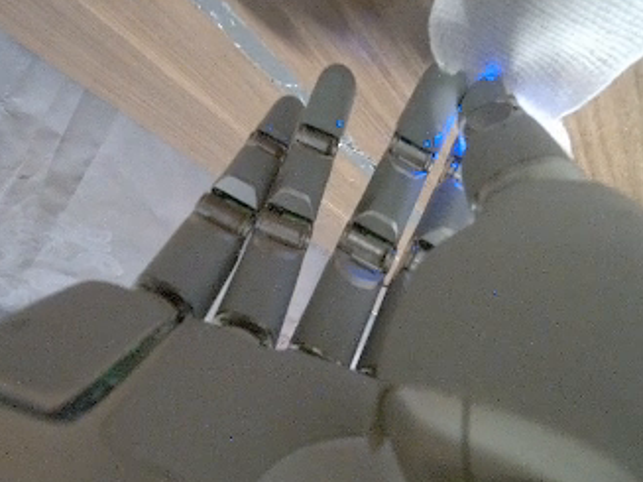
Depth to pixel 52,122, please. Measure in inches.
14.6 inches.
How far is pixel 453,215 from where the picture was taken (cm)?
13.3 centimeters.
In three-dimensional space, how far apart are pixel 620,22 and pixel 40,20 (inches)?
12.4 inches.
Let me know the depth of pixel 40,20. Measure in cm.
28.1 centimeters.
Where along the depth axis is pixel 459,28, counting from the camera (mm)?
119 millimeters.
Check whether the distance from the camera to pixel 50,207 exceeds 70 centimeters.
No.
